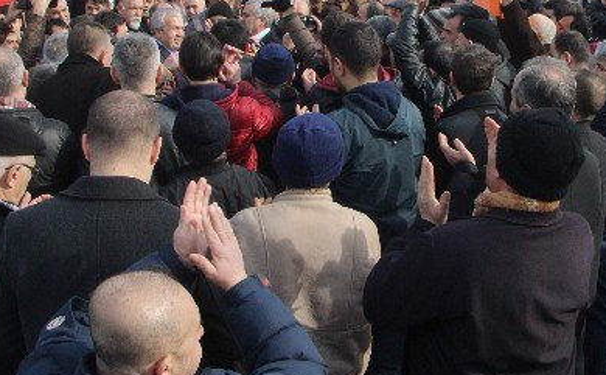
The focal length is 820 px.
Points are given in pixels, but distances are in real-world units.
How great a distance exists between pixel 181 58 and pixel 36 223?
5.89 feet

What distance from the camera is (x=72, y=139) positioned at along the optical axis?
4.08 metres

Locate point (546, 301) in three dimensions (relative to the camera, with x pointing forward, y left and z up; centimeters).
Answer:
(232, -71, -33)

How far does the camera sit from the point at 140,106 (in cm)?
275

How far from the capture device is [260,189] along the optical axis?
3.47 metres

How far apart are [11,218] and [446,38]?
3.77 meters

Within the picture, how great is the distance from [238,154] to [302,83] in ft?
4.11

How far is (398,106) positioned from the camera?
3.92 m

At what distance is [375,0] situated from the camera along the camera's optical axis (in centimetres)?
819

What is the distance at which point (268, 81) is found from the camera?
15.0 ft

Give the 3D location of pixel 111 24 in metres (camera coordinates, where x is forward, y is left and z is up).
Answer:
(6.50, 1.48, 1.27)

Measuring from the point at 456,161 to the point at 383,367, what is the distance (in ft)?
3.90

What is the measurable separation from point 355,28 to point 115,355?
2.58 m

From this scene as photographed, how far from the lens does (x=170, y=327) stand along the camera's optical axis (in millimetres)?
1750

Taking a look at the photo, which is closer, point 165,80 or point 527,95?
point 527,95

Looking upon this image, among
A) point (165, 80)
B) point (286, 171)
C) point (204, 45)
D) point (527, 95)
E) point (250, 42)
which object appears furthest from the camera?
point (250, 42)

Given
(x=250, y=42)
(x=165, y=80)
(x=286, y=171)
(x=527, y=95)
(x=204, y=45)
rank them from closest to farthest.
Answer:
(x=286, y=171) < (x=527, y=95) < (x=204, y=45) < (x=165, y=80) < (x=250, y=42)

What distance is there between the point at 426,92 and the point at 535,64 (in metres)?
1.49

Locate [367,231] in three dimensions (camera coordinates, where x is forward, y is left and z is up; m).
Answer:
(2.88, -0.23, -0.15)

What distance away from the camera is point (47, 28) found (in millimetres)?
6709

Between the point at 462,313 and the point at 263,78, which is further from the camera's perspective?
the point at 263,78

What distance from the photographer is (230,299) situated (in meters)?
2.01
